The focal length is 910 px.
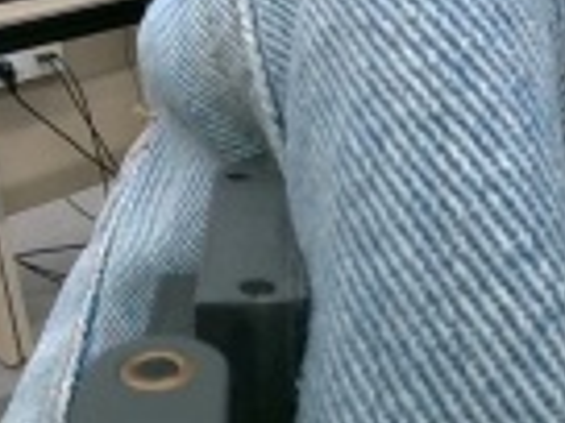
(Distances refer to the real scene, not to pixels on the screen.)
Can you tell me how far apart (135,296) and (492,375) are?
0.215 ft

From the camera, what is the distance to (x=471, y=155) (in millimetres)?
73

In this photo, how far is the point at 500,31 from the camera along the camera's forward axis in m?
0.075

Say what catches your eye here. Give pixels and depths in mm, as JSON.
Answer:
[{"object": "jeans", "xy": [446, 184], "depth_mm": 73}]

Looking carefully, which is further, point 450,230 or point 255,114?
point 255,114

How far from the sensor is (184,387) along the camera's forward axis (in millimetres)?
72

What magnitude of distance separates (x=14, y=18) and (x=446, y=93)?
4.263 ft

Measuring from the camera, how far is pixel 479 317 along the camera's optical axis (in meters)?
0.070

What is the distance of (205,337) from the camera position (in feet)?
0.272

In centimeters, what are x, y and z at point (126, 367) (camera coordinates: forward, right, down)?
(7.5, -1.3, 1.3)

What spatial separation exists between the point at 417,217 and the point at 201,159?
54 millimetres

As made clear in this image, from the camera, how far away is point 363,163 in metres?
0.075

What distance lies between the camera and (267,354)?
0.274 ft

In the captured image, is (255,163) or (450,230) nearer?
(450,230)

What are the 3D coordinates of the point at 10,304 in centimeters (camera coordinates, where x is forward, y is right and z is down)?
(193.7, -58.0, 19.8)

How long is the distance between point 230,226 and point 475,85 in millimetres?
31

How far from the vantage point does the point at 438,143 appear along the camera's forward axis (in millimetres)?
73

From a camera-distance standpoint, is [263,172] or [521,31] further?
[263,172]
